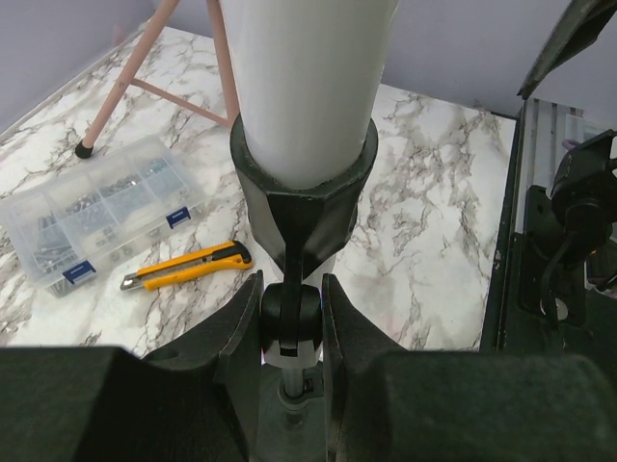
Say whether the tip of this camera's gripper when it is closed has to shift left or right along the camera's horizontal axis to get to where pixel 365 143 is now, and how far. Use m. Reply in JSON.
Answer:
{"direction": "right", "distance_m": 0.022}

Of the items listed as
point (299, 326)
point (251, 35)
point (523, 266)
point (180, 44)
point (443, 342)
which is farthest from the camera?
point (180, 44)

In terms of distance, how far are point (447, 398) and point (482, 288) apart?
1.498 ft

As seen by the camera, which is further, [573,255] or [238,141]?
[573,255]

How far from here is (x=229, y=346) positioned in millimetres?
79

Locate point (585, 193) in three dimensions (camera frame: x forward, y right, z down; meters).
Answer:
(0.363, 0.266, -0.041)

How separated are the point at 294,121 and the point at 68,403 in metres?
0.069

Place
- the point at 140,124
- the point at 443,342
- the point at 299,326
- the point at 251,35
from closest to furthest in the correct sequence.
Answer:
the point at 251,35 → the point at 299,326 → the point at 443,342 → the point at 140,124

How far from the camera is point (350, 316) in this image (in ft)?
0.324

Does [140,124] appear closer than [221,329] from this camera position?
No

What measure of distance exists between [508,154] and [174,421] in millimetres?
636

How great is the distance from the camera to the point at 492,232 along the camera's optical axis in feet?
1.601

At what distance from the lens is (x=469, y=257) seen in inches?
18.33

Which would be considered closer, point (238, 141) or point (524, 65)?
point (238, 141)

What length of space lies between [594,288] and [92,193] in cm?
61.1

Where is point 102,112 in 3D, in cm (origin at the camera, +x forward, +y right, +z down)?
(47.2, -26.4, -15.6)

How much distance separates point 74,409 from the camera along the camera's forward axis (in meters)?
0.030

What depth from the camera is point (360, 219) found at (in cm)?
49.2

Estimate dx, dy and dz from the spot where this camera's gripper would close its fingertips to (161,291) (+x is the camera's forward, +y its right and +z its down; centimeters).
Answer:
(27.6, -16.3, 4.4)

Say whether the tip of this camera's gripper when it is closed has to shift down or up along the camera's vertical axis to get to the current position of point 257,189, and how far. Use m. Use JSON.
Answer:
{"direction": "up", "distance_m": 0.031}

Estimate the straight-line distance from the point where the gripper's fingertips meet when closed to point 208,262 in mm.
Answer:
304

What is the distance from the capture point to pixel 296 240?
0.112 m

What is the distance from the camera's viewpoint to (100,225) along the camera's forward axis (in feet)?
1.389

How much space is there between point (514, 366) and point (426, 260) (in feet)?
1.461

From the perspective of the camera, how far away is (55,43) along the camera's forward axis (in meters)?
0.605

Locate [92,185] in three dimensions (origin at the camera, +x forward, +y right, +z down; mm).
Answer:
(458, -268, -62)

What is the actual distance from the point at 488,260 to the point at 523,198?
0.408 feet
